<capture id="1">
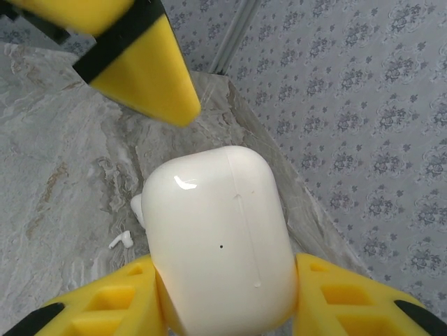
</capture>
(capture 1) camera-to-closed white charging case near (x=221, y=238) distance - 3.1 inches.
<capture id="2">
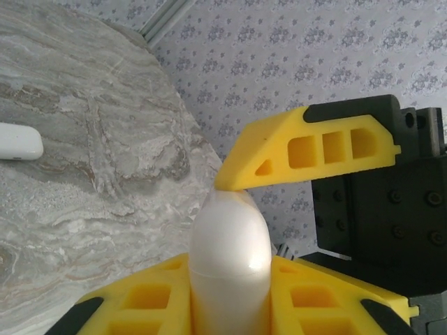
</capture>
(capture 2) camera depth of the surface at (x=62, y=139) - 15.2 inches.
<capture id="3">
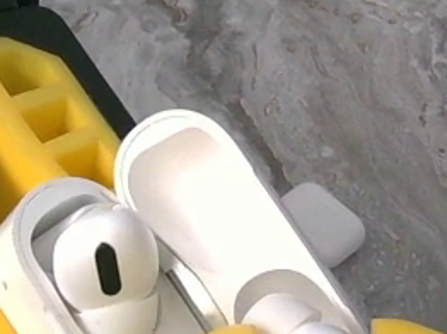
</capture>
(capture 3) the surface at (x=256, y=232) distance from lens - 4.5 inches.
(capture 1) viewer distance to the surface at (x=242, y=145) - 25.1 inches.
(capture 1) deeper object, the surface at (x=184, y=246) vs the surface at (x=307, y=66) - The surface at (x=307, y=66).
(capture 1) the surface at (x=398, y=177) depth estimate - 20.0 inches.
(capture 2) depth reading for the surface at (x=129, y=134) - 19.9 inches.
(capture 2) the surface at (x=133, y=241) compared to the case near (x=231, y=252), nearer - The case near (x=231, y=252).
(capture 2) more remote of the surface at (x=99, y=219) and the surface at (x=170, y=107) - The surface at (x=170, y=107).
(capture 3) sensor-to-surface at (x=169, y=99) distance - 21.0 inches.
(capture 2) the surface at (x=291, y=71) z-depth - 28.0 inches.
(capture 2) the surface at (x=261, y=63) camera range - 28.9 inches.
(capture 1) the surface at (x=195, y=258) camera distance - 3.1 inches.
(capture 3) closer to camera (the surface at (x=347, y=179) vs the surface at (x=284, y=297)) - The surface at (x=284, y=297).
